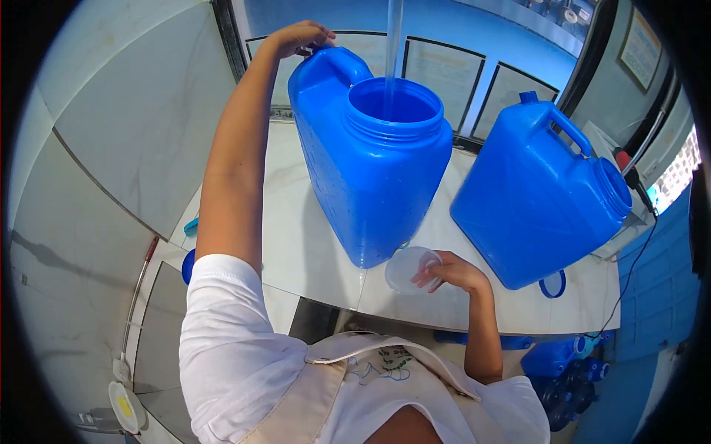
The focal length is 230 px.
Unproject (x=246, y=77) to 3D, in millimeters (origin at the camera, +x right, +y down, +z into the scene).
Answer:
(-146, -184, 221)

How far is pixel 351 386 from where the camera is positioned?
18.5 cm

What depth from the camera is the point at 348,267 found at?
0.571 meters

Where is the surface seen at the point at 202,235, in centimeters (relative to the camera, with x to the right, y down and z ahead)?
(-14.4, 1.3, 17.1)

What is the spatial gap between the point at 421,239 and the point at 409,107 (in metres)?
0.405

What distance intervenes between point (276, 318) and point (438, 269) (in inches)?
15.76

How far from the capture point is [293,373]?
154 millimetres

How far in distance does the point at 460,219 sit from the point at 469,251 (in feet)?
0.308

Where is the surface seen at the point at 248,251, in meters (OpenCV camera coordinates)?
(-0.101, 0.026, 0.185)

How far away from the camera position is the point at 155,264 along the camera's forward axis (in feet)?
1.735

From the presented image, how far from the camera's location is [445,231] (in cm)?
61.5

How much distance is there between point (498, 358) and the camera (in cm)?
30.2

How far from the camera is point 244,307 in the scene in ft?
0.497

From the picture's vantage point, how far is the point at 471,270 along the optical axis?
0.357 meters

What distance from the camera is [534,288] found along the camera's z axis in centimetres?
51.2
